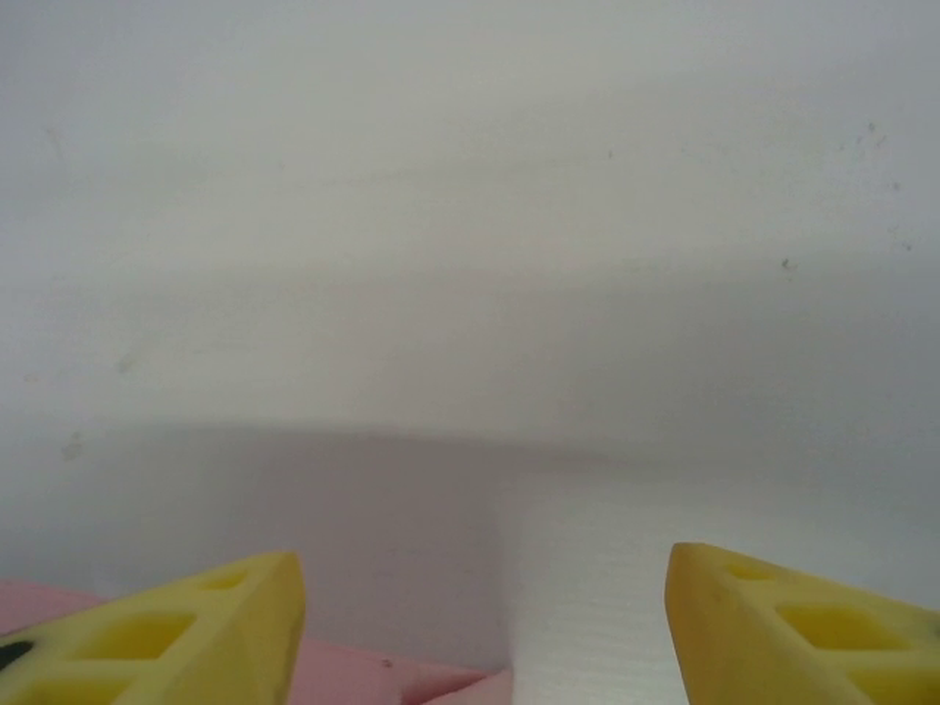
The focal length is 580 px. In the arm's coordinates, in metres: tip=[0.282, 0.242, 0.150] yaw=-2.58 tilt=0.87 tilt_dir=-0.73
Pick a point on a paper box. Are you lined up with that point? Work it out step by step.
Paper box: pixel (397, 679)
Going straight down, the gripper lands at: (591, 570)
Error right in the image ≈ -0.077 m
Error up in the image ≈ -0.039 m
Image right, in the arm's axes = (cos(yaw), sin(yaw)) = (cos(-2.58), sin(-2.58)) = (-0.846, -0.533)
Image up, in the arm's axes = (-sin(yaw), cos(yaw)) = (0.533, -0.846)
Move = error right * image right + error up * image up = -0.077 * (-0.846, -0.533) + (-0.039) * (0.533, -0.846) = (0.044, 0.074) m
Target = tip + move = (0.282, 0.242) + (0.044, 0.074) = (0.326, 0.316) m
Distance to move = sqrt(0.044^2 + 0.074^2) = 0.086 m
Lined up (within 0.02 m)? 0.086 >= 0.02, so no
